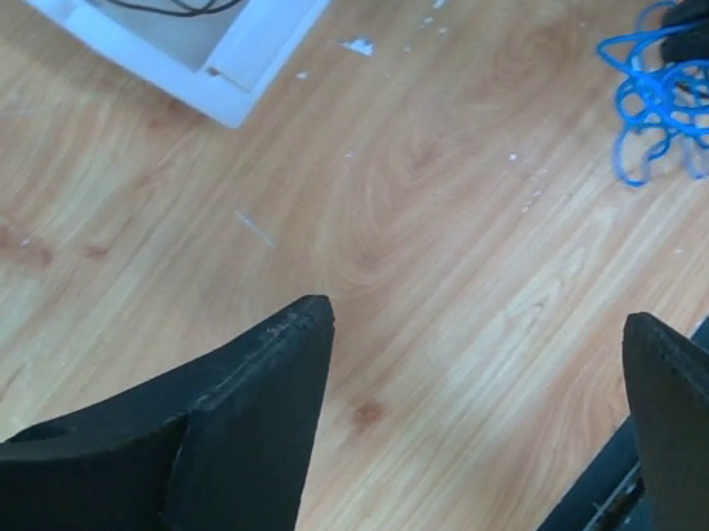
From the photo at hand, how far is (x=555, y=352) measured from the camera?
0.330m

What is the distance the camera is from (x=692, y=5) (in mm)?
189

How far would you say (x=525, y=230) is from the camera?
0.317 m

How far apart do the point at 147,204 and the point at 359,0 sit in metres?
0.127

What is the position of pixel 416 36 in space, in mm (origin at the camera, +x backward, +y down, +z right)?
(-296, -103, 28)

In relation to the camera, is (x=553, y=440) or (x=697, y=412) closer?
(x=697, y=412)

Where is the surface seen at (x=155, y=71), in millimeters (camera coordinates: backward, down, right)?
(-233, -65, -65)

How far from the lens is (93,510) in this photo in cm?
6.6

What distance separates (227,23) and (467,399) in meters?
0.205

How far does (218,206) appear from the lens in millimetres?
307

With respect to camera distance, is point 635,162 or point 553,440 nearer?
point 635,162

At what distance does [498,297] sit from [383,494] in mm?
114

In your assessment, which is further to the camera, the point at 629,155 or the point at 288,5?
the point at 629,155

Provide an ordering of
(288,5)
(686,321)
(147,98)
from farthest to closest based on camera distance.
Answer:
(686,321) > (147,98) > (288,5)

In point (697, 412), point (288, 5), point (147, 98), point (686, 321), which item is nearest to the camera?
point (697, 412)

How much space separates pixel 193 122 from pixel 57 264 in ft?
0.273

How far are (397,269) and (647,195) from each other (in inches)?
5.18

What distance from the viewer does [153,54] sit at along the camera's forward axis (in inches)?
9.07

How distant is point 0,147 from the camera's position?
0.980 feet

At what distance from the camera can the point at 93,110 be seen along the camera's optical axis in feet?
0.974

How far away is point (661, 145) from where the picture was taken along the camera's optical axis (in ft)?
1.018

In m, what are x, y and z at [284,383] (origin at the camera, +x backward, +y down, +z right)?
(-0.122, 0.021, -0.011)

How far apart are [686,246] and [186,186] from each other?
0.245m
